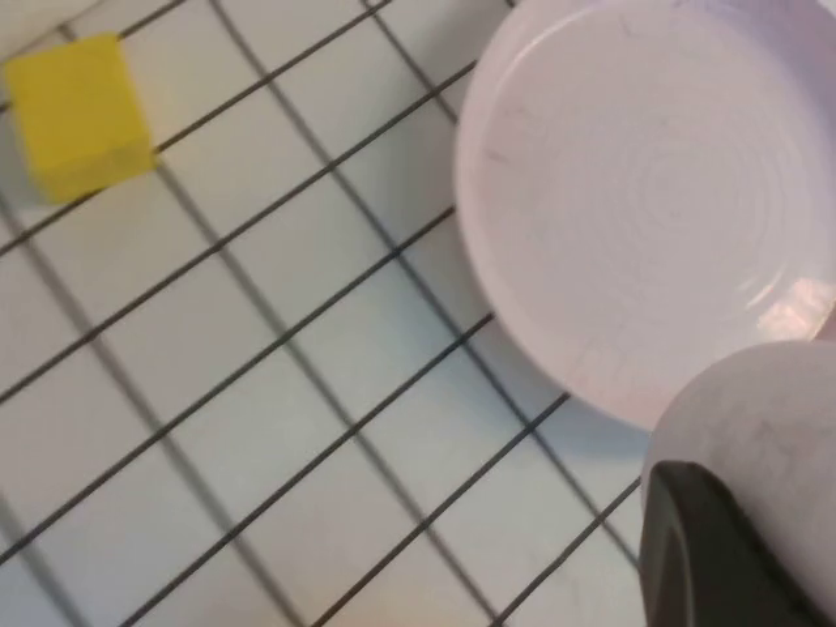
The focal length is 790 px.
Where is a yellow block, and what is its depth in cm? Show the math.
Pixel: (77, 116)
Opposite edges: (19, 137), (138, 98)
Apparent span = sqrt((138 - 19)**2 + (137 - 98)**2) = 125 px
Actual span ~ 4.4 cm
Depth = focal length * actual span / apparent span = 790 * 4.4 / 125 = 27.8 cm
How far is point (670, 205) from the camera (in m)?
0.338
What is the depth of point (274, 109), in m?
0.341
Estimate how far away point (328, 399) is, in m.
0.316
